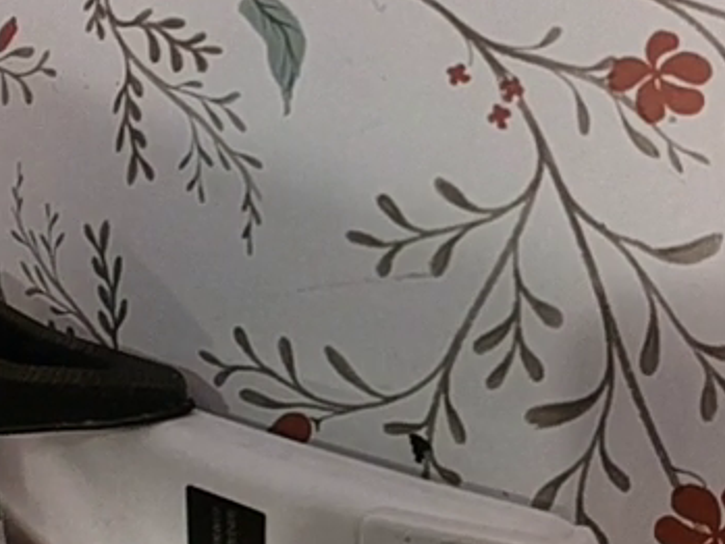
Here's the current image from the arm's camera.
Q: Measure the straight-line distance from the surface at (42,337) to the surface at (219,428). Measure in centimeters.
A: Around 4.4 cm.
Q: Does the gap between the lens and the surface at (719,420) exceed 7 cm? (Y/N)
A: Y
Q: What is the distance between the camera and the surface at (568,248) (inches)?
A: Maybe 4.3 in.
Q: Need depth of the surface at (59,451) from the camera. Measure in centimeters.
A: 13.3 cm.
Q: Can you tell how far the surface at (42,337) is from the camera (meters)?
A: It's roughly 0.134 m from the lens.
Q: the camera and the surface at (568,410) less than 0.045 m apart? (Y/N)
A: N
